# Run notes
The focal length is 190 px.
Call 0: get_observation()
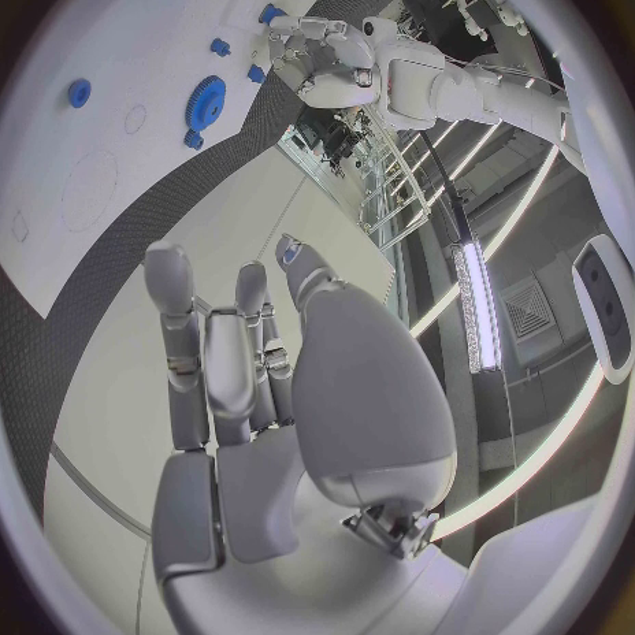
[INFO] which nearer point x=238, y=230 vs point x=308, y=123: Point x=238, y=230.
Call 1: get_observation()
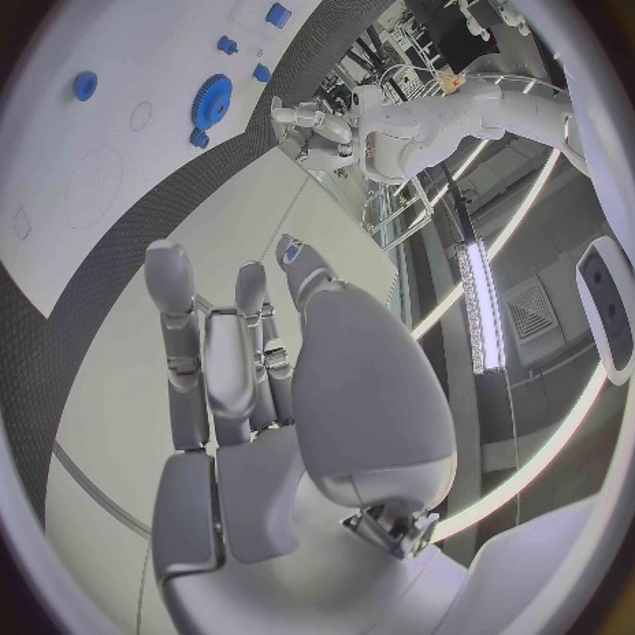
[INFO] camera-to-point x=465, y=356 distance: 1.853 m.
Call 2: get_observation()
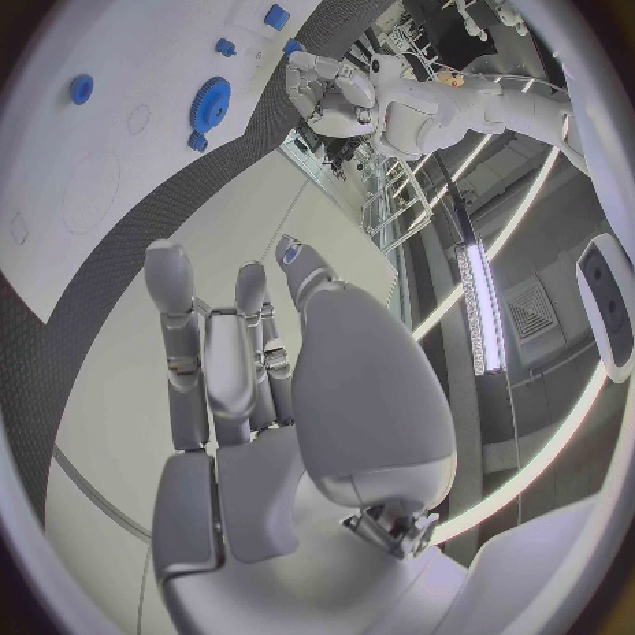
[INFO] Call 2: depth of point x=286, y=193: 1.276 m.
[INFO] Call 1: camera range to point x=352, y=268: 1.527 m.
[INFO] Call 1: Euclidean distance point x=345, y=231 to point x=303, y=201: 0.393 m.
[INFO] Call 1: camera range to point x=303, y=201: 1.294 m.
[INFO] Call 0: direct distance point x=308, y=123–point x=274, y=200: 0.886 m.
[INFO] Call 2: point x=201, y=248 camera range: 1.000 m.
